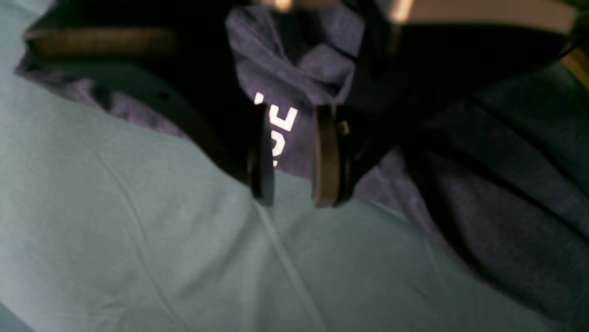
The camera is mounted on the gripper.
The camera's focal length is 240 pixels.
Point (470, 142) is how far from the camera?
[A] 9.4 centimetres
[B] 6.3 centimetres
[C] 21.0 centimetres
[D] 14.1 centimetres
[C] 21.0 centimetres
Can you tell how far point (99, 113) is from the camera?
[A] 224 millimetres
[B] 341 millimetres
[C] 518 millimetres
[A] 224 millimetres
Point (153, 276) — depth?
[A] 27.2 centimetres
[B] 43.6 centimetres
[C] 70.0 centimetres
[A] 27.2 centimetres
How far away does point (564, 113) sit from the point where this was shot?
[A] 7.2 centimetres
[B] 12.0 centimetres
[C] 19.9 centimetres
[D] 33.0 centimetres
[C] 19.9 centimetres
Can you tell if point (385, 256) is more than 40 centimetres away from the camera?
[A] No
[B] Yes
[A] No
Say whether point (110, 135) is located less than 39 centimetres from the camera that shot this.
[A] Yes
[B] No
[A] Yes
